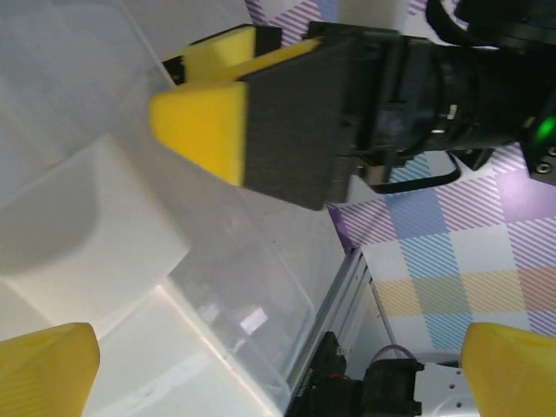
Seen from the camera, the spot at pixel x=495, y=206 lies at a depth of 0.583 meters.
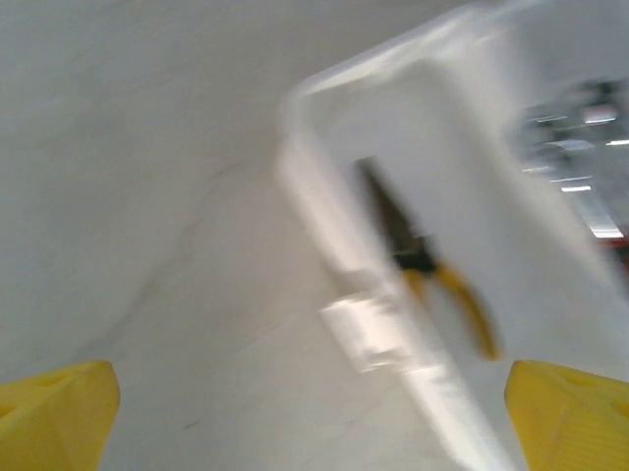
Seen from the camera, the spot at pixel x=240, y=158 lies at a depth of 0.246 meters.
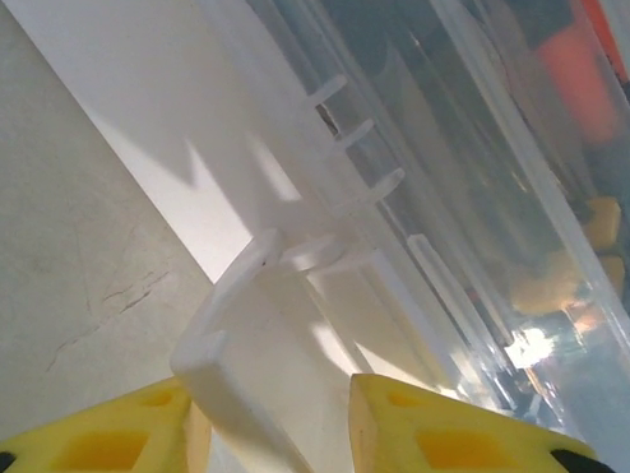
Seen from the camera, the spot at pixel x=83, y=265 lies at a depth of 0.125 meters.
